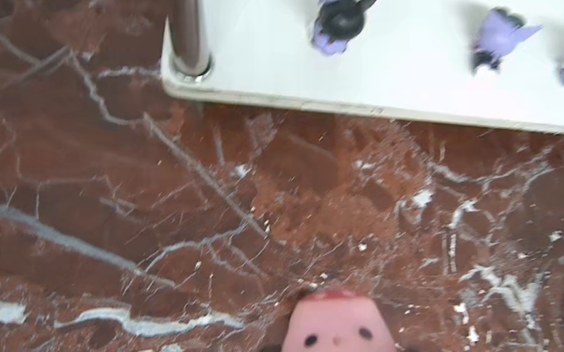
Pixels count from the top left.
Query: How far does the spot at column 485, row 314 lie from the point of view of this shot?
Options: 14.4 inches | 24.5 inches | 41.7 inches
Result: 14.4 inches
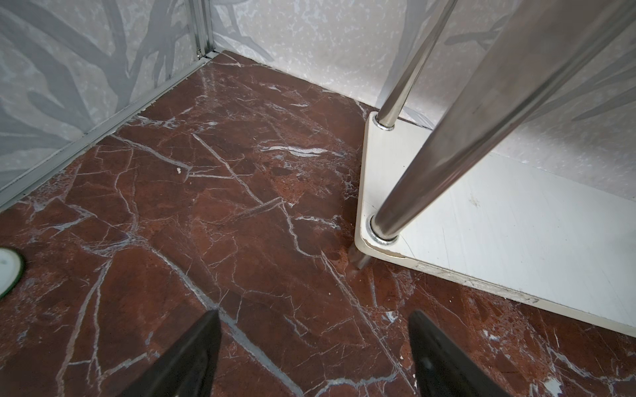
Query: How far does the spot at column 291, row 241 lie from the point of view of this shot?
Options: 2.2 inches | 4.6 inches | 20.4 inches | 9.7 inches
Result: 9.7 inches
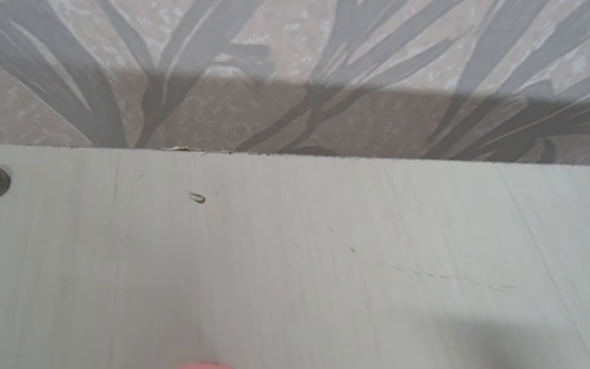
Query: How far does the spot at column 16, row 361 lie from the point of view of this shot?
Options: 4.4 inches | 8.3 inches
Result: 4.4 inches
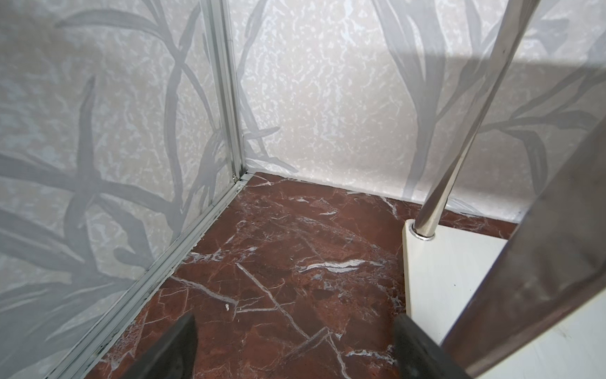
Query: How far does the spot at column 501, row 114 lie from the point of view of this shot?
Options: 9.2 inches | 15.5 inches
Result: 15.5 inches
